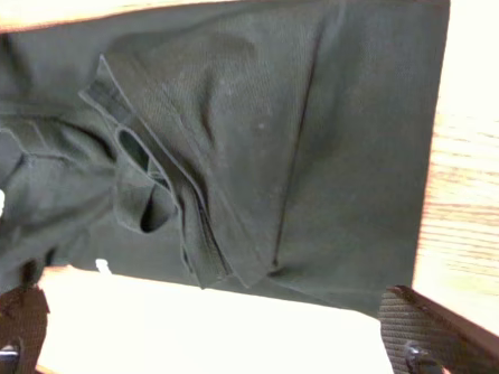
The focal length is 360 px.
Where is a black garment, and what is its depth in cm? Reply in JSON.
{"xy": [229, 123], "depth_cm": 23.4}
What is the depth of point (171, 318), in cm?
32.0
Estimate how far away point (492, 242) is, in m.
0.21
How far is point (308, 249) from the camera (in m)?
0.25
